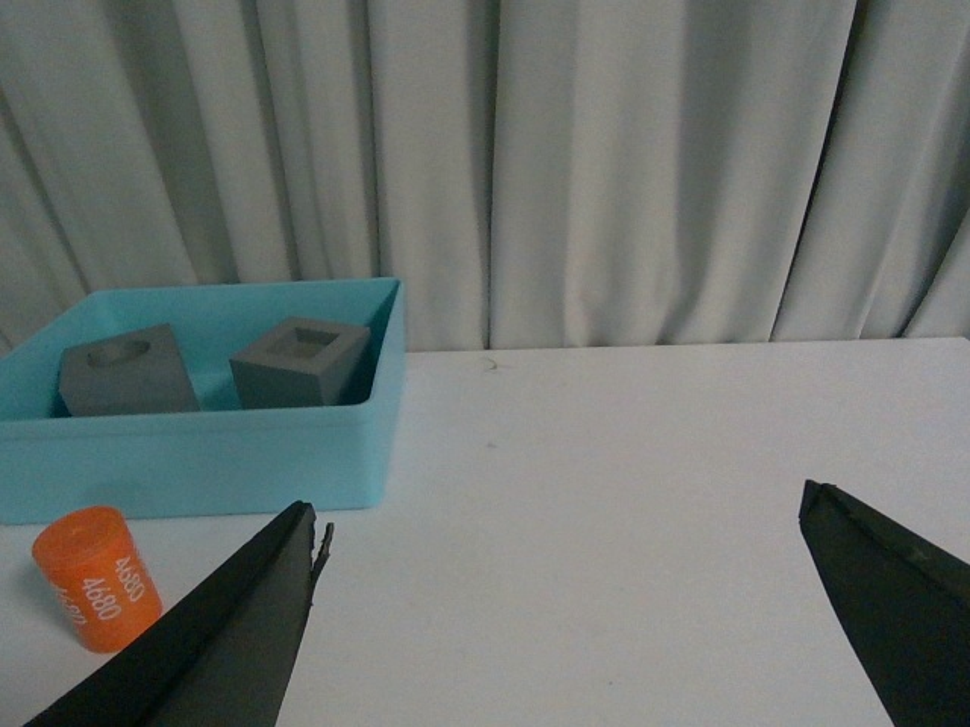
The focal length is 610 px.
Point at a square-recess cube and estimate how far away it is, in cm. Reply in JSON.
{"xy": [305, 362], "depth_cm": 50.2}
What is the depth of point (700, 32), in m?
0.53
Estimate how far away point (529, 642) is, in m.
0.37
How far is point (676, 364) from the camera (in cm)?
65.3
